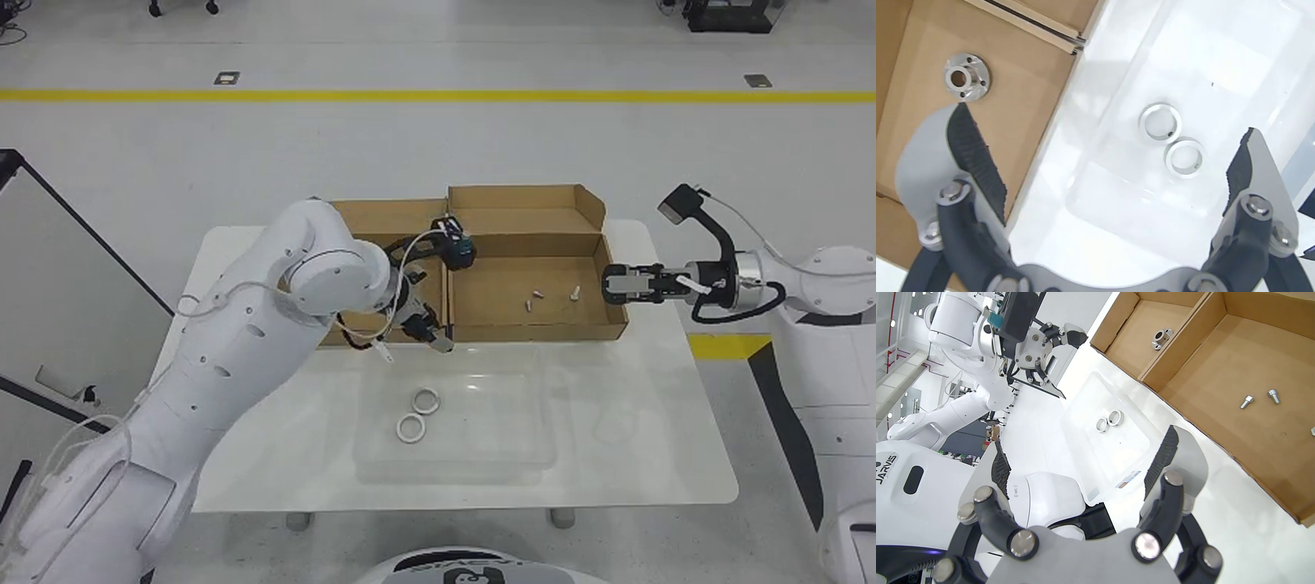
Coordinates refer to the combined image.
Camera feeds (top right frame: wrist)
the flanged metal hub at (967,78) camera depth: 0.292 m
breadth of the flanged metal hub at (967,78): 0.049 m
